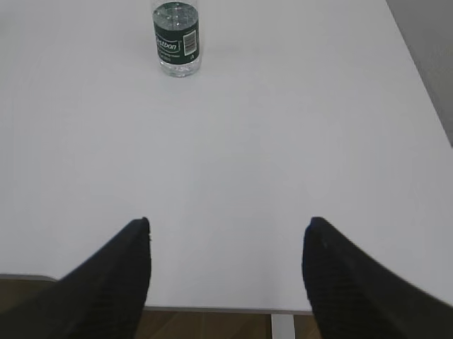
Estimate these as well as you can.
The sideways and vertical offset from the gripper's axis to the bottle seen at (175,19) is 0.053 m to the left and 0.050 m up.
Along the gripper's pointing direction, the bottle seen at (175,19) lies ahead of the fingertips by 0.354 m.
